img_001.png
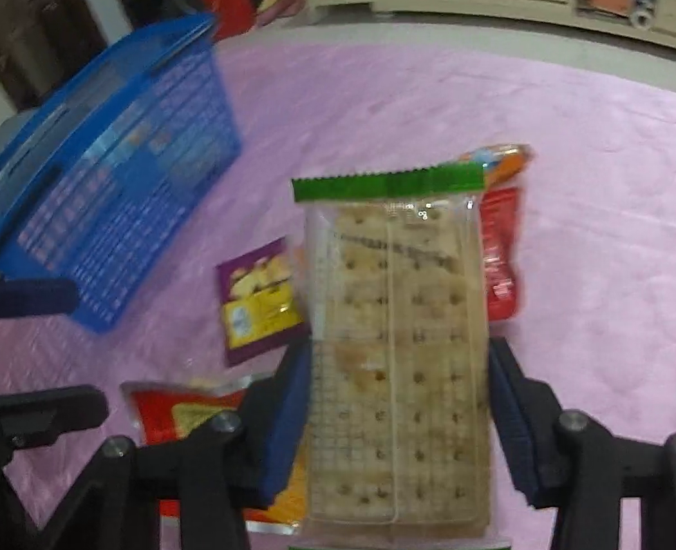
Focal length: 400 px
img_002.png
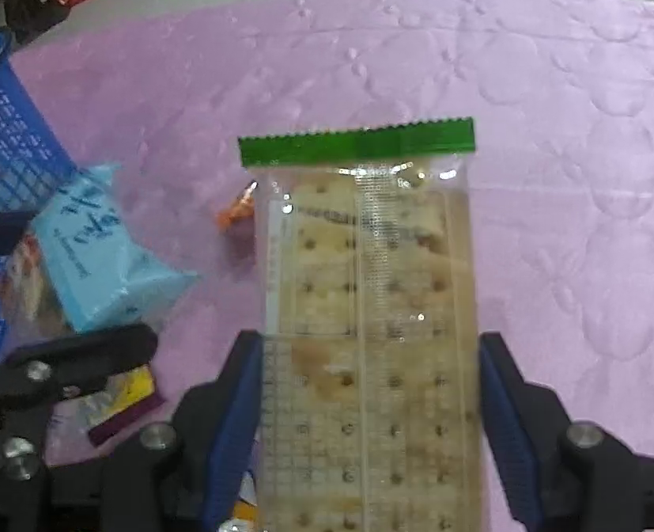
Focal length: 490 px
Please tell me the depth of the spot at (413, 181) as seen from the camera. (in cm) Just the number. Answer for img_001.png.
13
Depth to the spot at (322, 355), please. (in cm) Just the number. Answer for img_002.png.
11
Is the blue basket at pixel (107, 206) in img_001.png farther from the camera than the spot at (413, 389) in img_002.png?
Yep.
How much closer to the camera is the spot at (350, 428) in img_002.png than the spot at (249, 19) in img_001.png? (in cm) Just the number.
157
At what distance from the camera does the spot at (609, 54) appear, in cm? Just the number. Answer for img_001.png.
95
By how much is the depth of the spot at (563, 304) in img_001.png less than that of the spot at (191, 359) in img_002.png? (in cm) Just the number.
5
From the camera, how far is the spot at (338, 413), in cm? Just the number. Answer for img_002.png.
11
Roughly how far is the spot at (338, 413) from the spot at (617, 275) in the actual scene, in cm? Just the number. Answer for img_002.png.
16
